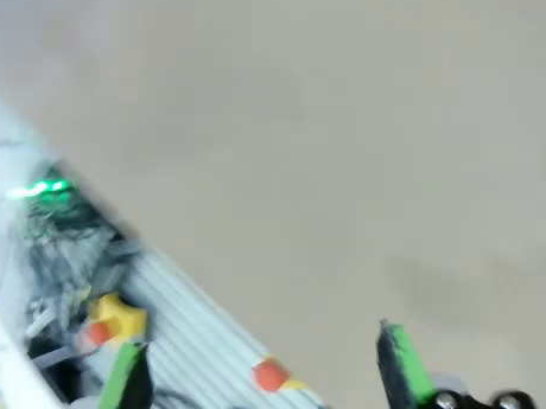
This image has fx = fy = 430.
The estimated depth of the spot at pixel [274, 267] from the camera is 37.7 cm.
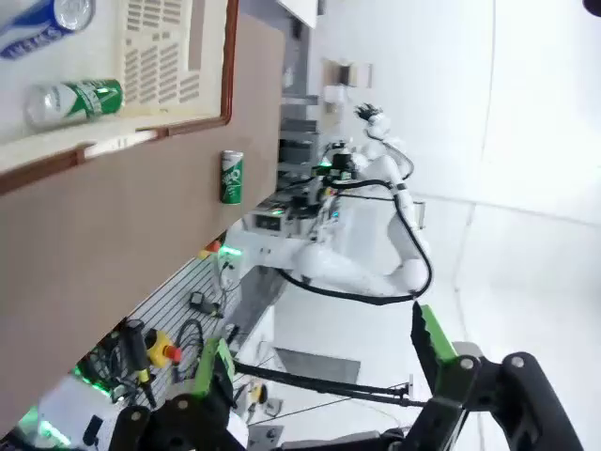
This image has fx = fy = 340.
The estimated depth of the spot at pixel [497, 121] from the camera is 363.0 cm.
